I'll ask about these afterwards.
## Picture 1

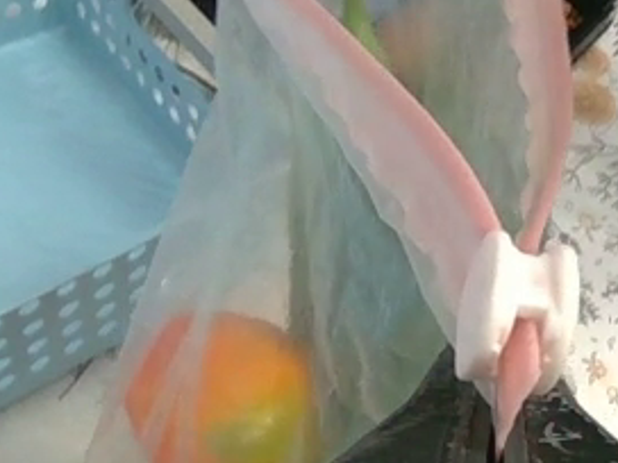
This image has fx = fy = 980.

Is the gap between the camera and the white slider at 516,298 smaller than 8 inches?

Yes.

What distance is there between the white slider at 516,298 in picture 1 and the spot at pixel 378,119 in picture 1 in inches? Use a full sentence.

The Euclidean distance from the white slider at 516,298 in picture 1 to the spot at pixel 378,119 in picture 1 measures 1.5 inches.

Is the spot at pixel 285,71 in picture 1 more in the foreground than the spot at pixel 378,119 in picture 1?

No.

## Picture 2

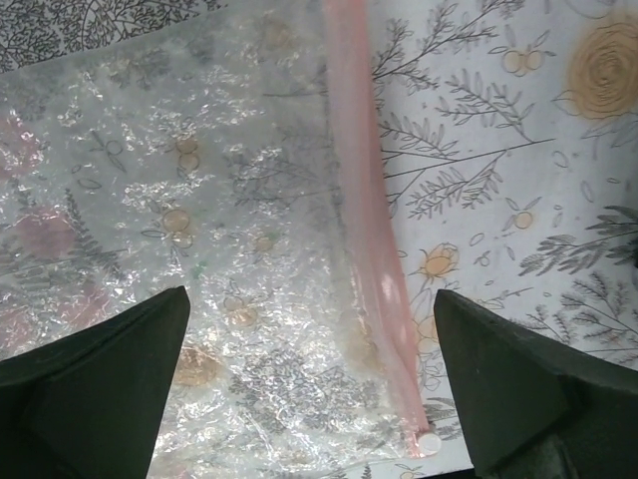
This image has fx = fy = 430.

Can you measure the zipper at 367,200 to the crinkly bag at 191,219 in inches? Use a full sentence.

A string stretched from the zipper at 367,200 to the crinkly bag at 191,219 would measure 3.4 inches.

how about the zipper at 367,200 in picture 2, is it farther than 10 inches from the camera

No.

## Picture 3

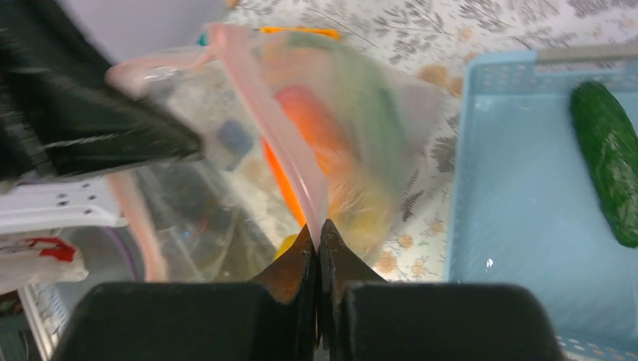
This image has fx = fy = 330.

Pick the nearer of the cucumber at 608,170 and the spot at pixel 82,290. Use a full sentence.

Of the cucumber at 608,170 and the spot at pixel 82,290, the lower depth value goes to the cucumber at 608,170.

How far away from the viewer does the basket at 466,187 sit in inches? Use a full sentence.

The basket at 466,187 has a depth from the camera of 16.0 inches.

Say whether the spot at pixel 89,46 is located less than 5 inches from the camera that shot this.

No.

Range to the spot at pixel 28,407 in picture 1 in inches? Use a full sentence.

The spot at pixel 28,407 in picture 1 sits 17.5 inches from the camera.

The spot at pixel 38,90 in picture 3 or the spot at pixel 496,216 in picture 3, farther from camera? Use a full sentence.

Of the spot at pixel 38,90 in picture 3 and the spot at pixel 496,216 in picture 3, the more distant from the viewpoint is the spot at pixel 496,216 in picture 3.

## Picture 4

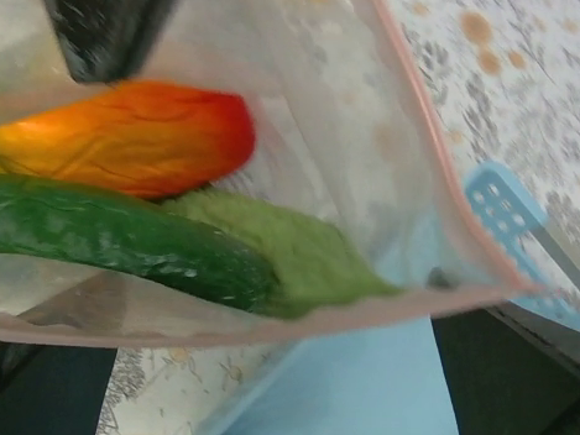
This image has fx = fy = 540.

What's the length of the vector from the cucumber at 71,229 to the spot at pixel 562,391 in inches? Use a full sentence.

Measured in 3D, the distance from the cucumber at 71,229 to the spot at pixel 562,391 is 5.1 inches.

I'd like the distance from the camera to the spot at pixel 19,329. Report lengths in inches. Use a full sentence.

The photo places the spot at pixel 19,329 at a depth of 3.8 inches.

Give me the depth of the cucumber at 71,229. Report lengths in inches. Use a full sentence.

Measured from the camera, the cucumber at 71,229 is 6.0 inches away.

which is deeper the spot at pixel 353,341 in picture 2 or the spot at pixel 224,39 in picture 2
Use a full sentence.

When the spot at pixel 353,341 in picture 2 and the spot at pixel 224,39 in picture 2 are compared by camera distance, the farther is the spot at pixel 353,341 in picture 2.

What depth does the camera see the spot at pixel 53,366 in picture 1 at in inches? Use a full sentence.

The spot at pixel 53,366 in picture 1 is at a depth of 17.3 inches.

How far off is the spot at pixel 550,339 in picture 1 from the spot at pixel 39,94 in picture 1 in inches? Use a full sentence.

Measured point to point, the spot at pixel 39,94 in picture 1 and the spot at pixel 550,339 in picture 1 are 18.9 inches apart.

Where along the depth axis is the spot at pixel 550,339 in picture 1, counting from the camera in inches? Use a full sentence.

Along the camera's viewing axis, the spot at pixel 550,339 in picture 1 is 4.1 inches out.

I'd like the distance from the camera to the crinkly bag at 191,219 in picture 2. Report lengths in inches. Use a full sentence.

The distance between the lens and the crinkly bag at 191,219 in picture 2 is 8.0 inches.

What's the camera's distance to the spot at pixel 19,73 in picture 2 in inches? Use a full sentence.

The distance from the camera to the spot at pixel 19,73 in picture 2 is 6.9 inches.

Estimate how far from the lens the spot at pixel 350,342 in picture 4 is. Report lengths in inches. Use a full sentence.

Measured from the camera, the spot at pixel 350,342 in picture 4 is 15.9 inches away.

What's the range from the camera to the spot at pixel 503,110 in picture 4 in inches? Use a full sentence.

The z-distance from the camera to the spot at pixel 503,110 in picture 4 is 21.0 inches.

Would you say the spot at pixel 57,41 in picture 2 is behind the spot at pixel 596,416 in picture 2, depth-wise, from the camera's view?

Yes.

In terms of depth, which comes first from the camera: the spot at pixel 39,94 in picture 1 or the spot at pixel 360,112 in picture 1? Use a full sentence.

Of the spot at pixel 360,112 in picture 1 and the spot at pixel 39,94 in picture 1, the one nearer the lens is the spot at pixel 360,112 in picture 1.

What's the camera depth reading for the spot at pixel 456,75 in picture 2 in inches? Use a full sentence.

Along the camera's viewing axis, the spot at pixel 456,75 in picture 2 is 7.5 inches out.

